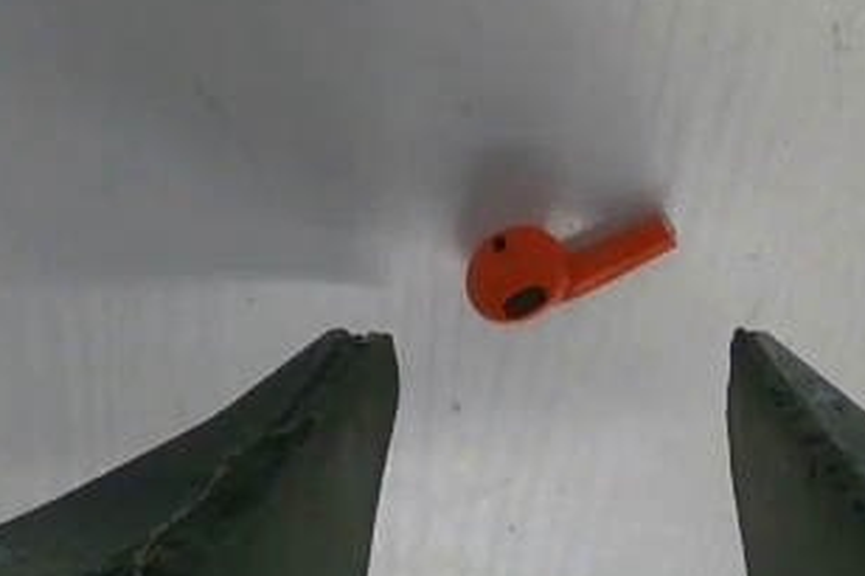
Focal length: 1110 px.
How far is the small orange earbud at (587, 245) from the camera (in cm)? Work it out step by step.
Actual size ~ 3.1 cm
Edge pixels: (470, 292), (661, 216)
Size in pixels = sqrt((661 - 470)**2 + (292 - 216)**2) = 206 px
Distance from the camera = focal length * actual size / size in pixels = 1110 * 3.1 / 206 = 16.7 cm
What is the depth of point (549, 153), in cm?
16.0
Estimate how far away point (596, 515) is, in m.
0.194
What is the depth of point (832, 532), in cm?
9.0
